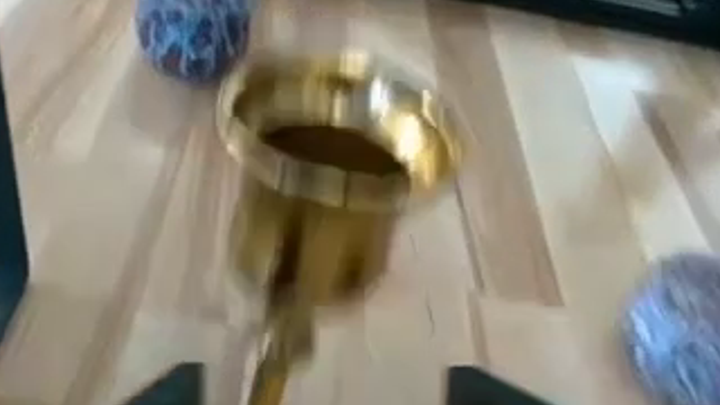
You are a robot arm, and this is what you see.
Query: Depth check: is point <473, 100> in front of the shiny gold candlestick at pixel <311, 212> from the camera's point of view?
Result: nope
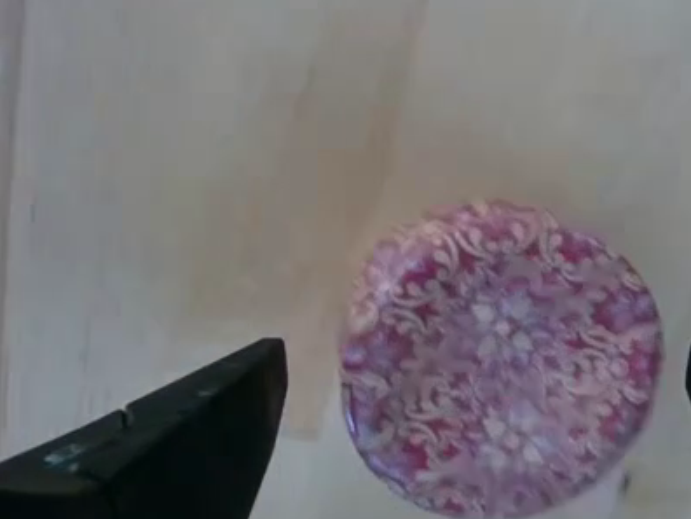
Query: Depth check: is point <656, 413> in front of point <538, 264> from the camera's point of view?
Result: nope
